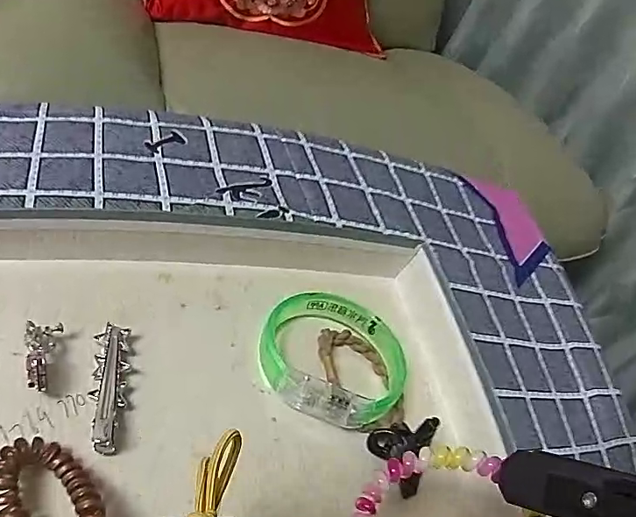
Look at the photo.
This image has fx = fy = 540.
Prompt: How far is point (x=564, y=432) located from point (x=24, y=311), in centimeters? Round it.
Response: My estimate is 35 centimeters.

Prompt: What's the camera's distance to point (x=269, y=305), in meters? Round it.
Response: The camera is 0.29 meters from point (x=269, y=305).

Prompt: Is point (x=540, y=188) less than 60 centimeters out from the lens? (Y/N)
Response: N

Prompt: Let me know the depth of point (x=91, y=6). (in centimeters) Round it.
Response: I'd estimate 61 centimeters.

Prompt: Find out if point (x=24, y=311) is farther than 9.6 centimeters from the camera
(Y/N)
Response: Y

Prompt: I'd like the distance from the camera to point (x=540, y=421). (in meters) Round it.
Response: Estimated at 0.34 meters.

